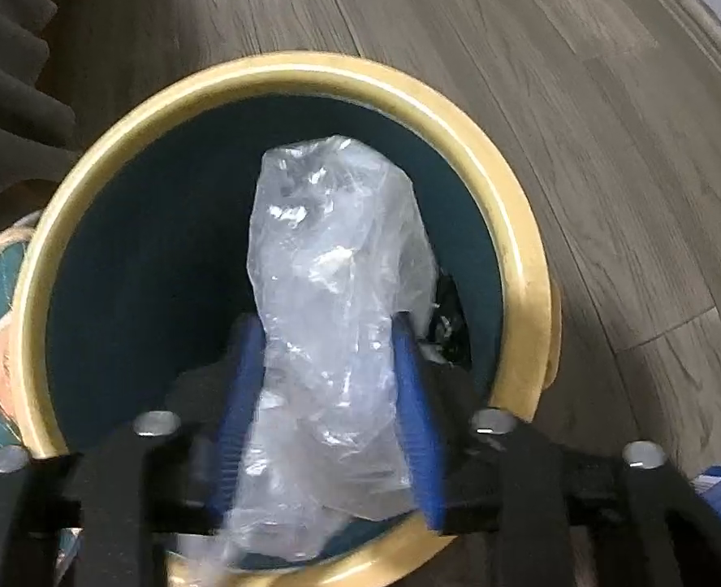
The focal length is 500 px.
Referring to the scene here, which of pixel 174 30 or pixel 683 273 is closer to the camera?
pixel 683 273

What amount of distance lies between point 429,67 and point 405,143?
0.356m

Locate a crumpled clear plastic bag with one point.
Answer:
(332, 296)

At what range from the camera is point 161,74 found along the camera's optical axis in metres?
0.623

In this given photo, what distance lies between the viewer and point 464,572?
0.381 meters

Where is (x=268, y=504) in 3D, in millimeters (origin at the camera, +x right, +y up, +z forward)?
(-21, -52, 113)

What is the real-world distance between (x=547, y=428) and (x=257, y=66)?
358 millimetres

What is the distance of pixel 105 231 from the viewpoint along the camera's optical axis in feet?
0.844

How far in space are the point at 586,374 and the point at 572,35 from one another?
15.24 inches

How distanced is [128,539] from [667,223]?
19.72 inches

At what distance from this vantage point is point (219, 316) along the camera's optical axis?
0.363 m

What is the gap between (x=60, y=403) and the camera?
221 mm

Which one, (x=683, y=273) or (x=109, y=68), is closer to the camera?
(x=683, y=273)

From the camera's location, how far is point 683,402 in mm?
374

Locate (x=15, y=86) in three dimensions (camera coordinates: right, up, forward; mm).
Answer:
(-388, 217, 426)

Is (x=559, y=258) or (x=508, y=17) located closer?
(x=559, y=258)

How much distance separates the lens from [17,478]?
0.197ft

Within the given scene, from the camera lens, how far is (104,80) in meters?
0.654
